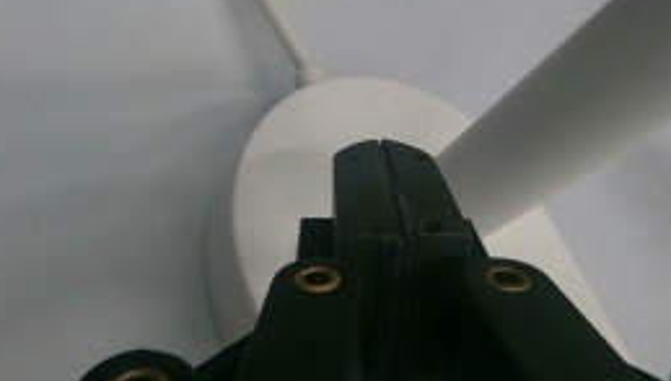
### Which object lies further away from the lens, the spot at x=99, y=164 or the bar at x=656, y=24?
the spot at x=99, y=164

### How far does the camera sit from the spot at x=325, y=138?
15.2 centimetres

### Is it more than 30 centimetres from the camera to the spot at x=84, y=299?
nope

